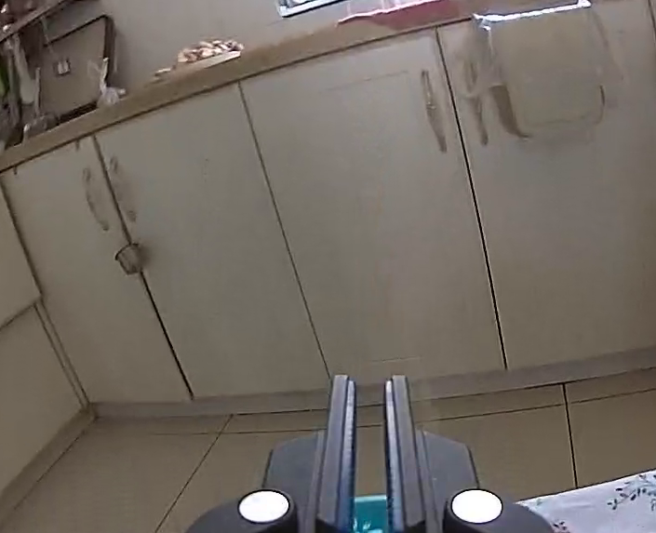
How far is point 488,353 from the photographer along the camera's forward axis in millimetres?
1097

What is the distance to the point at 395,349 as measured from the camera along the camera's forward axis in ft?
3.760

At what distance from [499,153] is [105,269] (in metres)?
0.894

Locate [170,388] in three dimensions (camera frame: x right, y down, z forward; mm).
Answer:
(-391, 301, 1360)

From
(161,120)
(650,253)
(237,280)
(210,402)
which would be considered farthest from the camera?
(210,402)

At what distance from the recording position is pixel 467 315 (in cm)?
107.5

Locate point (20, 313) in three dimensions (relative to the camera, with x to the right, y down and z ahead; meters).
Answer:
(-0.770, 0.120, 1.282)

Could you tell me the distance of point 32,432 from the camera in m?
1.267

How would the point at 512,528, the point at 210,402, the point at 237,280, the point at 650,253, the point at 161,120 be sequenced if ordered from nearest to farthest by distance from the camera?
the point at 512,528 < the point at 650,253 < the point at 161,120 < the point at 237,280 < the point at 210,402

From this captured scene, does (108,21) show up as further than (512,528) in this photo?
Yes

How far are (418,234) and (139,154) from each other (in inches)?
23.17

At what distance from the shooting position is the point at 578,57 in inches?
28.67

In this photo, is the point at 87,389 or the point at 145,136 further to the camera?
the point at 87,389

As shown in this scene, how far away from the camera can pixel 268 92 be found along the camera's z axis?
3.307 ft

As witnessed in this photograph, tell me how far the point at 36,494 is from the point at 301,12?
1.437 meters

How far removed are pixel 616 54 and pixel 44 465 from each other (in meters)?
1.560

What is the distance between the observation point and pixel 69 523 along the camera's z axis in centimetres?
108.9

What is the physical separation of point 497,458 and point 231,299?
0.625 m

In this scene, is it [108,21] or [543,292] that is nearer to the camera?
[543,292]

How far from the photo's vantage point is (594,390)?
102.9 cm

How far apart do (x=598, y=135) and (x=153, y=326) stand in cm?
102.4

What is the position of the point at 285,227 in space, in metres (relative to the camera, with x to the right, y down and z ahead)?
(-0.083, -0.075, 1.100)

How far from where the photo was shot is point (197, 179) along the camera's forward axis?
1109 millimetres
